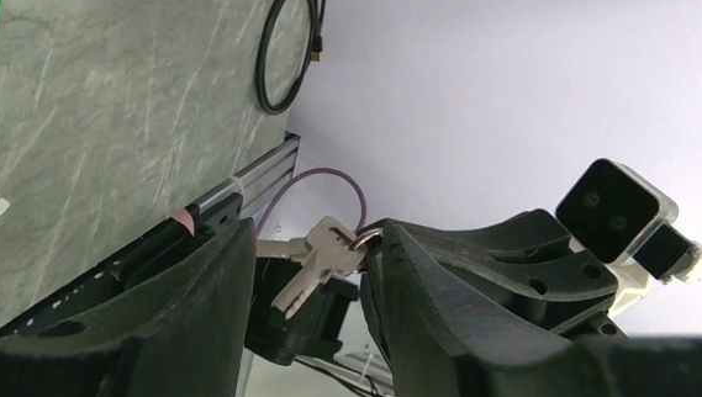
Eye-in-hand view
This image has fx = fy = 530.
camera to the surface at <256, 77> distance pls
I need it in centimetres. 50.7 cm
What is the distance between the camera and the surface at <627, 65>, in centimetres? 60.1 cm
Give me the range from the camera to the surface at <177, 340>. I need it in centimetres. 8.1 cm
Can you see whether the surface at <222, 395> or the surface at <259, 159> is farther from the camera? The surface at <259, 159>
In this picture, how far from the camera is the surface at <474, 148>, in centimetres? 66.7 cm
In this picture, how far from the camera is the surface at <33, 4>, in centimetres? 22.8 cm
